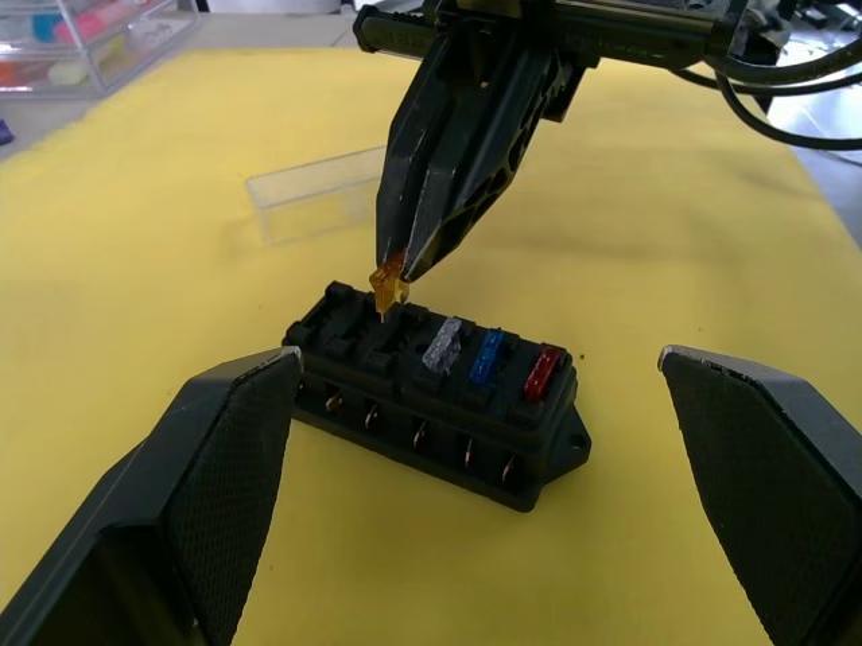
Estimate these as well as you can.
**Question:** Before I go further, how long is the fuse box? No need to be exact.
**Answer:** approximately 10 cm

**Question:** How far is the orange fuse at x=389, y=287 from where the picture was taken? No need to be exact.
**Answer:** approximately 15 cm

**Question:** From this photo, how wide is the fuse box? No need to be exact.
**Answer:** approximately 5 cm

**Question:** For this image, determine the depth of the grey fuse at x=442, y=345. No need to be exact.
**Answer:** approximately 16 cm

